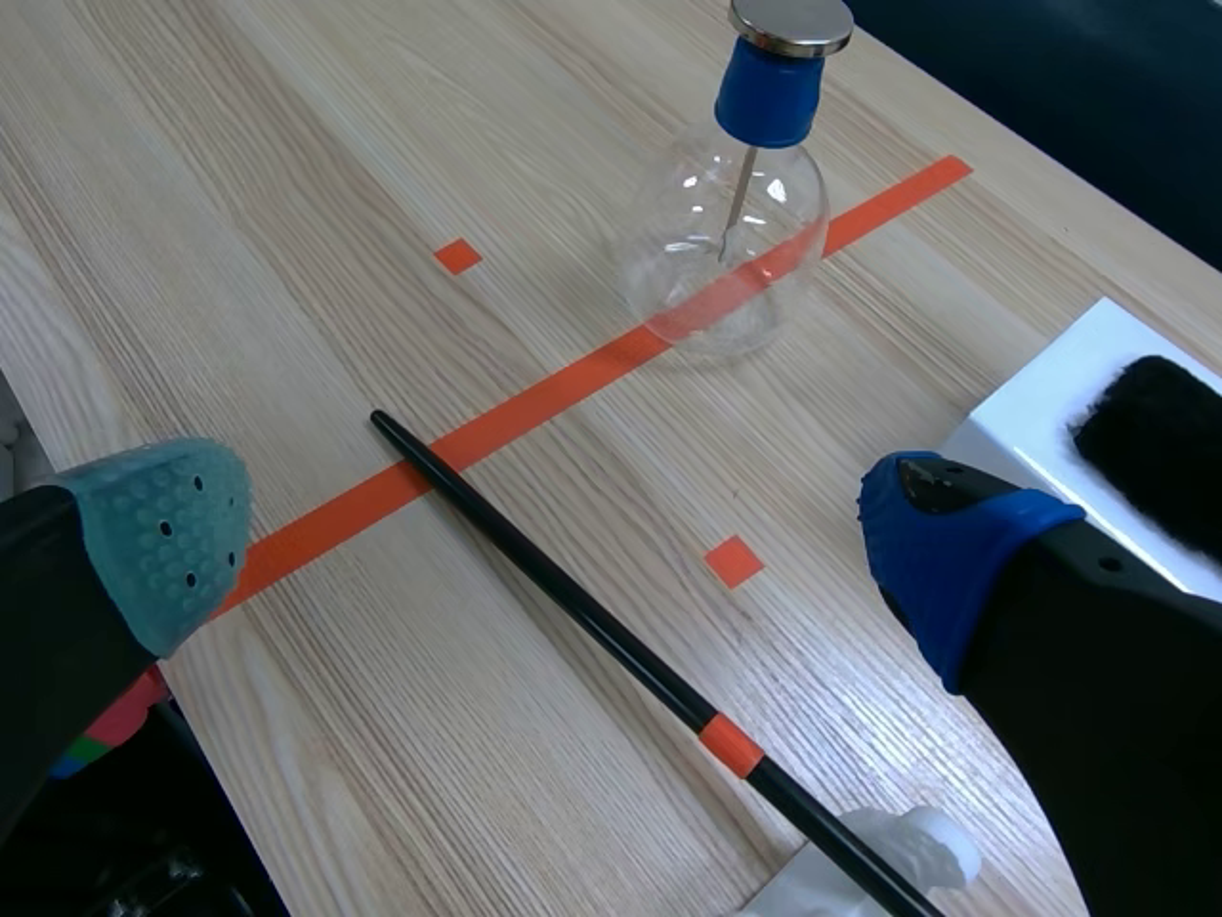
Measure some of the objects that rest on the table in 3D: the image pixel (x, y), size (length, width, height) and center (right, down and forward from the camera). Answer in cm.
1. white plastic object: [703, 213]; [9.0, 4.7, 10.1]; [4.8, -9.2, 34.5] cm

